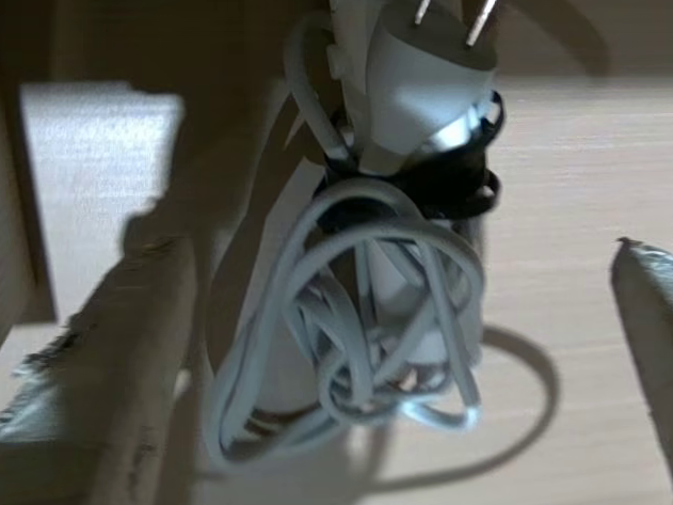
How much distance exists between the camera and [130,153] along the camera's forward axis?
0.207 m

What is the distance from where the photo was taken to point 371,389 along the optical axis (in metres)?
0.203

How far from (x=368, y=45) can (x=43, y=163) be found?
4.05 inches

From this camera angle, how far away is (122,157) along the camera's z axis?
207 mm

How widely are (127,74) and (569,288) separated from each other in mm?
160

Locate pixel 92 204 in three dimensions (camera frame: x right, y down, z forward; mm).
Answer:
(-74, -14, 210)

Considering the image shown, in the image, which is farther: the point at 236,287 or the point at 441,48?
the point at 236,287

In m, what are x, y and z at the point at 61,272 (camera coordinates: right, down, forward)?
(-0.086, 0.006, 0.217)

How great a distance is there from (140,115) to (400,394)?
114 mm

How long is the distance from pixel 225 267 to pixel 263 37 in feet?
0.235

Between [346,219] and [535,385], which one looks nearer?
[346,219]

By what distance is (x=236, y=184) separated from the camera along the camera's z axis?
21.5 cm

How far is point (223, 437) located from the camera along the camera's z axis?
0.211 meters

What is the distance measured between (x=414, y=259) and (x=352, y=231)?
20 mm

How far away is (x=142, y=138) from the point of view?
0.206m

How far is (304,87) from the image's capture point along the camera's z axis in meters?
0.183

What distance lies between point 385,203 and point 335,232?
0.050 ft

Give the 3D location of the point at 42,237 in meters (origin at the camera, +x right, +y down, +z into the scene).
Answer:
(-0.090, -0.004, 0.212)

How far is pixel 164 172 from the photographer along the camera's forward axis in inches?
8.29

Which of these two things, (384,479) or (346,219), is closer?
(346,219)

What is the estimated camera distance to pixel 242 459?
0.225 meters
